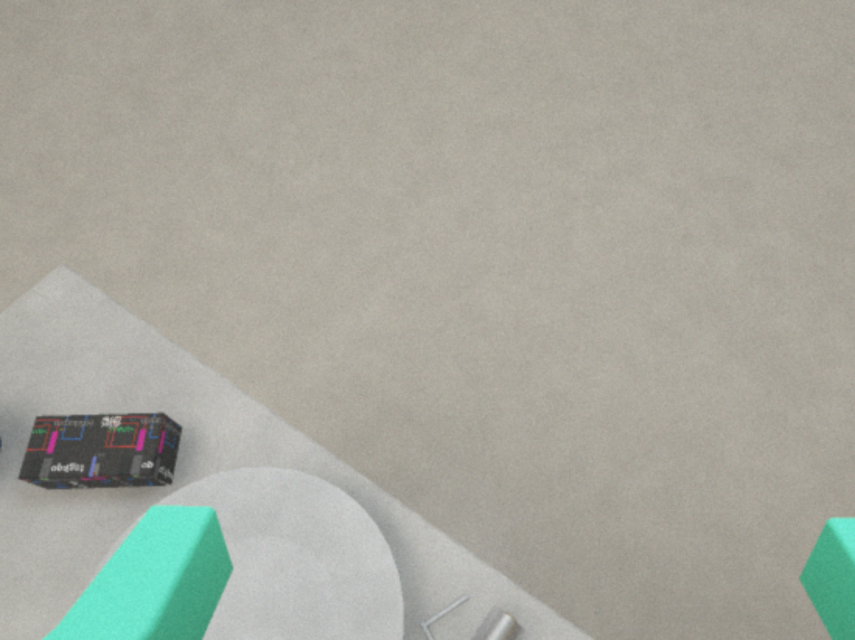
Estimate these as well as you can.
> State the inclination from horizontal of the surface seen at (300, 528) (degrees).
22
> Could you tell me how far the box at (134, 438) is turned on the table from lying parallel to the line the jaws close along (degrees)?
3
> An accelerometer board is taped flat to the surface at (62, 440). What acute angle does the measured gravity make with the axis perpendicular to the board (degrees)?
0
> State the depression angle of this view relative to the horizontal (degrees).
61
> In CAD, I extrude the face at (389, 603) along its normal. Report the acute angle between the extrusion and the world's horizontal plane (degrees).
61
